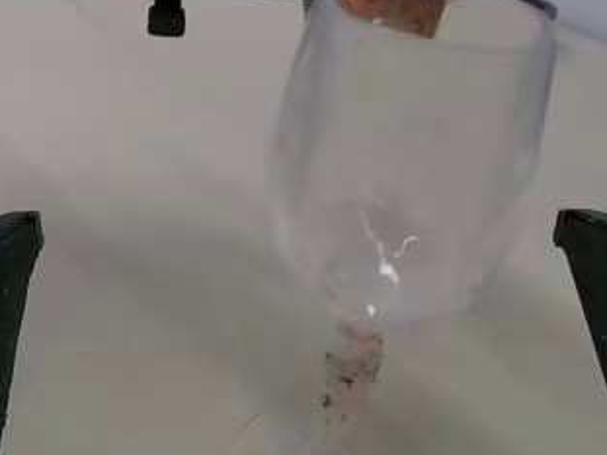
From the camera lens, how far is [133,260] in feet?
1.17

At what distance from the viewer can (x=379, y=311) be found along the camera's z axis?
19.8 cm

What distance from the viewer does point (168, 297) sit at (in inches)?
13.37

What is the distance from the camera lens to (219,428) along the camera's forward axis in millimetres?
289

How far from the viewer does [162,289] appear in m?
0.34

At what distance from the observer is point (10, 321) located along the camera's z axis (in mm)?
89

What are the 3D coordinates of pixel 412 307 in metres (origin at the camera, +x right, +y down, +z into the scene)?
(0.027, 0.020, 0.197)

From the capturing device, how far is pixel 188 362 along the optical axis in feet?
1.02

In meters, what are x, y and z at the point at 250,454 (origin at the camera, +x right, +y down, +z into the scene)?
(-0.019, 0.081, 0.283)

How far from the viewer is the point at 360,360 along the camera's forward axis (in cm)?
22.7

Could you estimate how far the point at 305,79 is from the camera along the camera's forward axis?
177mm
